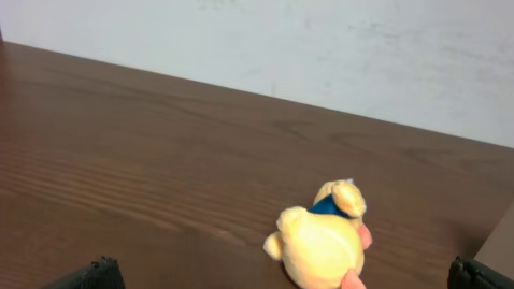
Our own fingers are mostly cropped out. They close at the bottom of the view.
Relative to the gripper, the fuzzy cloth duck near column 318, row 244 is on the right.
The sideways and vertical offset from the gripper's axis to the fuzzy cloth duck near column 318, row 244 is 2.7 centimeters to the right and 10.3 centimeters down.
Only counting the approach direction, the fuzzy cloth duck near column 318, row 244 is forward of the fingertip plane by 13.3 centimeters.
